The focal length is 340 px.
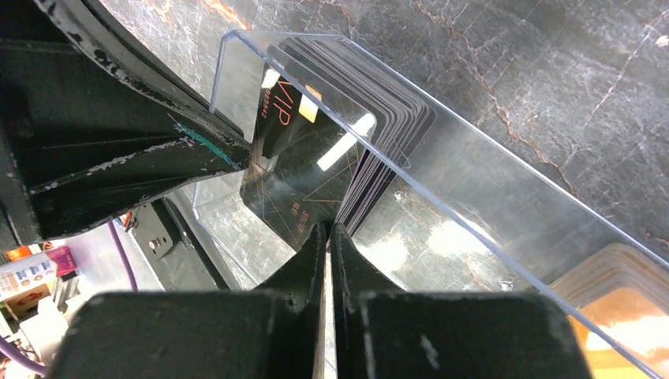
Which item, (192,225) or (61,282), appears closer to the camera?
(192,225)

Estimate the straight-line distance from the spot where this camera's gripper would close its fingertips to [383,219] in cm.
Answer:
3.8

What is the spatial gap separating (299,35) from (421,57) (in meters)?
0.05

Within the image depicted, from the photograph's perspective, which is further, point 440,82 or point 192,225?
point 192,225

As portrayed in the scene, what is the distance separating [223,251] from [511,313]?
0.929 feet

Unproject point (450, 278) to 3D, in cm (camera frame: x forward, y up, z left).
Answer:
(16.4, -4.2, -5.7)

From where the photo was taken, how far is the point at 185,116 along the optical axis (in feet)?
0.38

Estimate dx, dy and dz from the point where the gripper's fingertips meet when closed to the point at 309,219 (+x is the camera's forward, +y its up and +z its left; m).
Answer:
(0.000, 0.004, 0.009)

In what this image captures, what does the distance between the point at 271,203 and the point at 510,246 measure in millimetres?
105

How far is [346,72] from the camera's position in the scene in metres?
0.12

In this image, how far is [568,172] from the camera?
0.394 feet

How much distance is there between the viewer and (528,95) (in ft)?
0.39

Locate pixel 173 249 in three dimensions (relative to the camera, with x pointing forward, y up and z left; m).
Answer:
(0.340, -0.058, 0.159)

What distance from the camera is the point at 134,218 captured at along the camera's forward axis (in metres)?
0.36

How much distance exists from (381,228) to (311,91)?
0.10m

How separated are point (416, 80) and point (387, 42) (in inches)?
0.81

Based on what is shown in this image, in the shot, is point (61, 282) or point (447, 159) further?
point (61, 282)

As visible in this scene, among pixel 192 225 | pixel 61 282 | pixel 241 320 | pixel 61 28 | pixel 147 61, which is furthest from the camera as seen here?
pixel 61 282

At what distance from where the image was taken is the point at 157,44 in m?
0.25

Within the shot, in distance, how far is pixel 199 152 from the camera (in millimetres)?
132

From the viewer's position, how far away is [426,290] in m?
0.17

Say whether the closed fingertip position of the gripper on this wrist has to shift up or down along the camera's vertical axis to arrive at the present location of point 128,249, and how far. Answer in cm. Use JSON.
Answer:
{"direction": "down", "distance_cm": 5.6}

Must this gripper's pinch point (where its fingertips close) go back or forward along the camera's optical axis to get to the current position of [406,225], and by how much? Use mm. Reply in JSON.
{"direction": "forward", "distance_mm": 19}

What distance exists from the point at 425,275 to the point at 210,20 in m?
0.19

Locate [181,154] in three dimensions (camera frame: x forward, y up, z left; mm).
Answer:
(127, 14, 57)

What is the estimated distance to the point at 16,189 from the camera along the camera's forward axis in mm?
86

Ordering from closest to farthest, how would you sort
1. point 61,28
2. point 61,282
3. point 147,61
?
point 61,28 → point 147,61 → point 61,282
